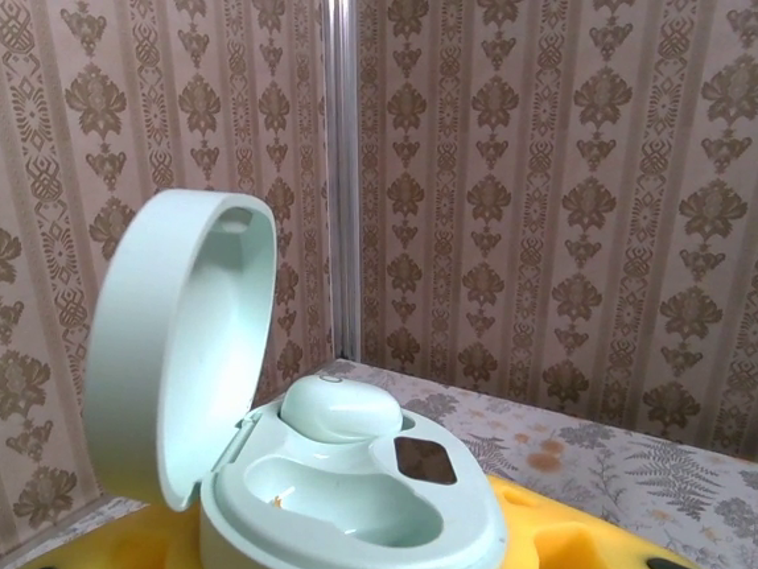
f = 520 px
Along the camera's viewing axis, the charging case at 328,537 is 2 inches out.
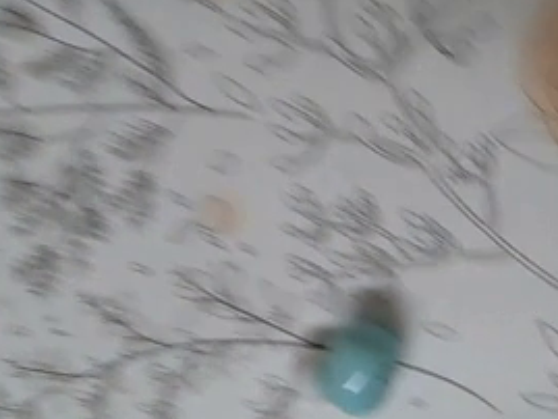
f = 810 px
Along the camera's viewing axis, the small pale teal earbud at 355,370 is 7 inches out.
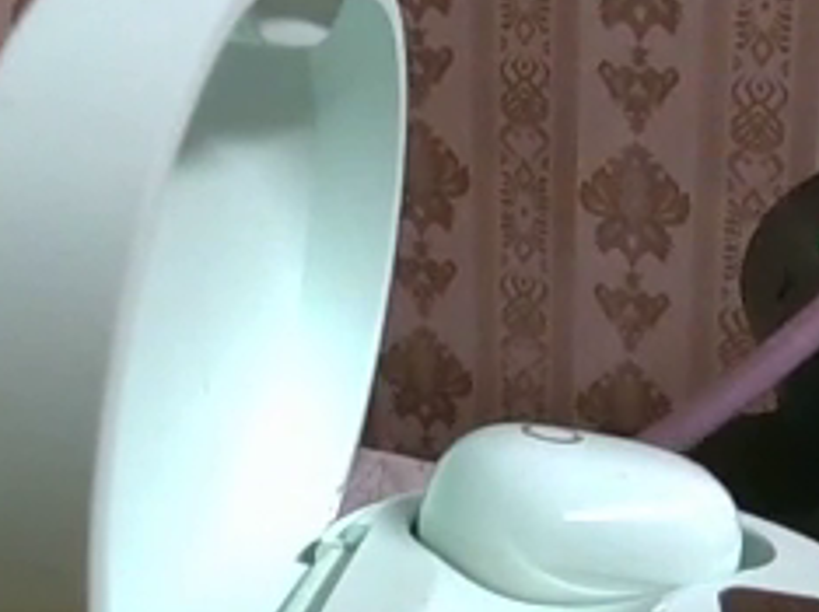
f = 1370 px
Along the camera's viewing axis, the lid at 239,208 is 3 inches out.
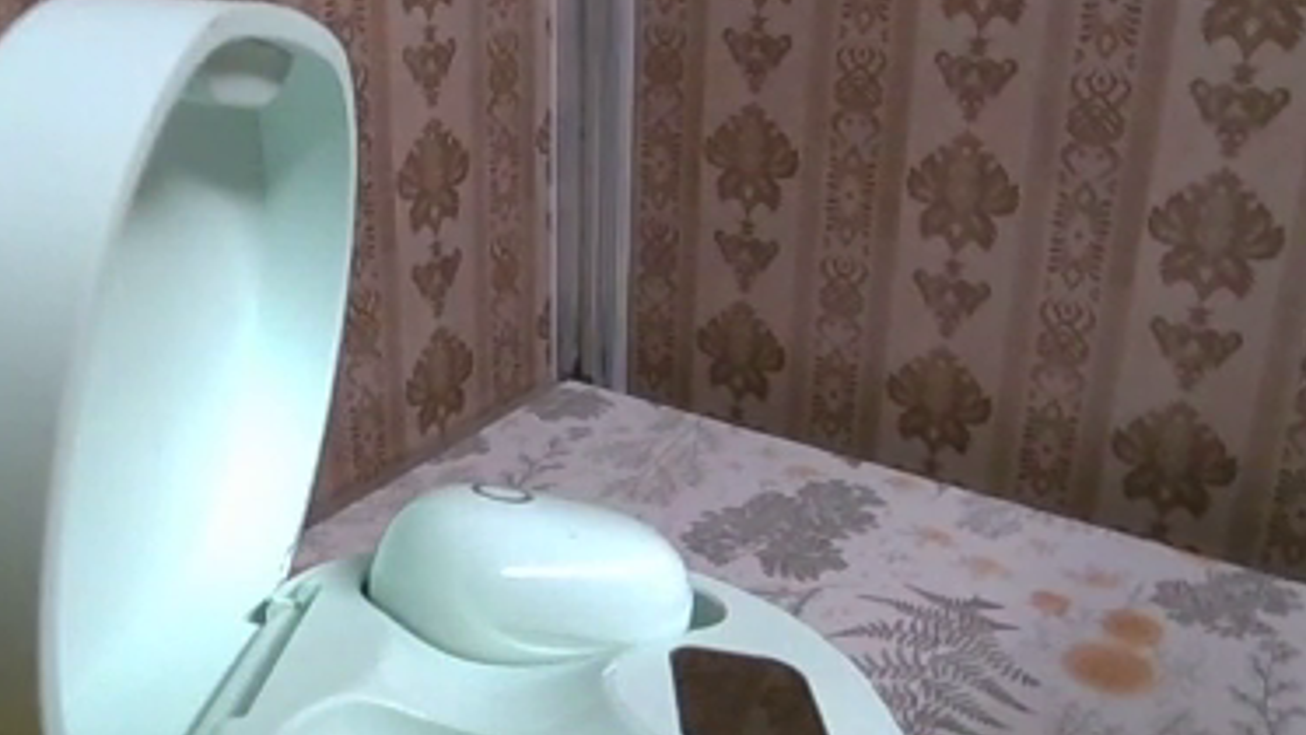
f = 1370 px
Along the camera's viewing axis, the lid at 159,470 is 3 inches out.
